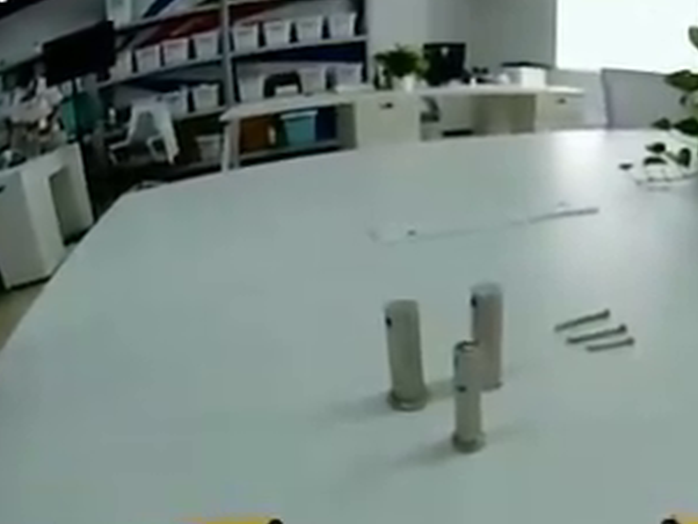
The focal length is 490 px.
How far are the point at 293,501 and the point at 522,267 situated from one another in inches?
12.33

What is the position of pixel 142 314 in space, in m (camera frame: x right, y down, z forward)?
(-0.206, 0.046, 0.454)

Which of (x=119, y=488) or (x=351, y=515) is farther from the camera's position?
(x=119, y=488)

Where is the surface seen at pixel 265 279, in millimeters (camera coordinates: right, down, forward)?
(-84, 16, 491)

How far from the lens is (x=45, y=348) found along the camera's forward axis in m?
0.415

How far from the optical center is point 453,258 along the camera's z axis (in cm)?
48.3

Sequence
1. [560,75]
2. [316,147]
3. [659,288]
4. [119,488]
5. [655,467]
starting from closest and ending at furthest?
[655,467]
[119,488]
[659,288]
[560,75]
[316,147]

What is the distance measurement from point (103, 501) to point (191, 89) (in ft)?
17.739

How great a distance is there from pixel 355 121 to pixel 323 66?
2589 mm

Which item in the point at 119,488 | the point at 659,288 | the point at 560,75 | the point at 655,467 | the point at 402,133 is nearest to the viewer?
the point at 655,467

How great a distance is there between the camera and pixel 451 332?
355 millimetres

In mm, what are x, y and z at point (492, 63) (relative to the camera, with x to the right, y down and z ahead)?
(1544, -2322, 5180)

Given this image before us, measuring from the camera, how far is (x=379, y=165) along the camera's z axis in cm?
93.0

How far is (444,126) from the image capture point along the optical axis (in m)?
4.493

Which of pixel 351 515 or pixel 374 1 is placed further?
pixel 374 1

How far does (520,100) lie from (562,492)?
353.8 centimetres

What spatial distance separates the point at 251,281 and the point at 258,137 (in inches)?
186.32

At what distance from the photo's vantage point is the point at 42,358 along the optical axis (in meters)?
0.400

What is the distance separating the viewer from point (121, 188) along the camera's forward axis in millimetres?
4585

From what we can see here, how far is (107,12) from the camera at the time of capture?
452.2 centimetres

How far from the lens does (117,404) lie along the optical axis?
322 mm

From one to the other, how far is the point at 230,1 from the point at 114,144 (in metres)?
1.907

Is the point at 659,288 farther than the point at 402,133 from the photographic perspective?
No
